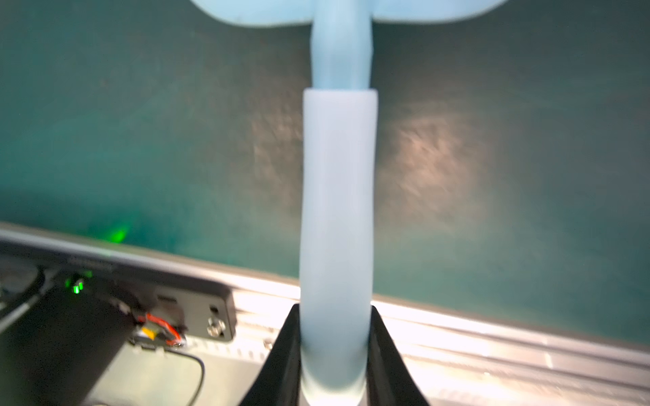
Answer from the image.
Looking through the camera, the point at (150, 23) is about 8.1 centimeters away.
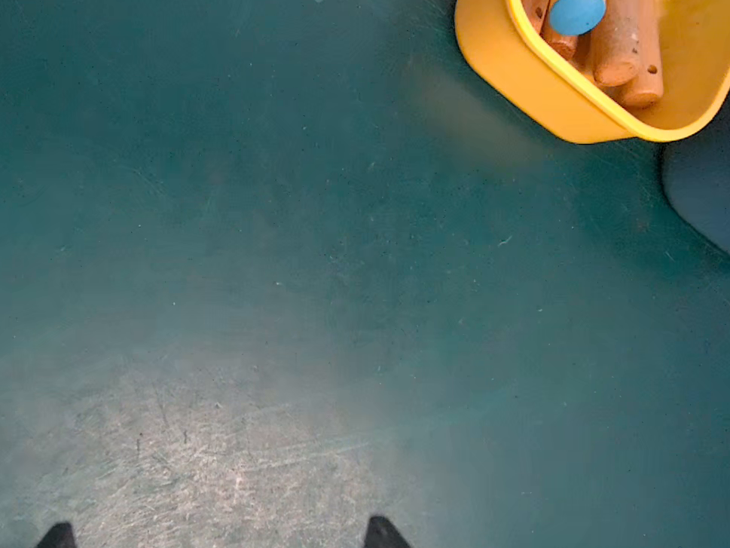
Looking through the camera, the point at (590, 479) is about 42.8 centimeters away.
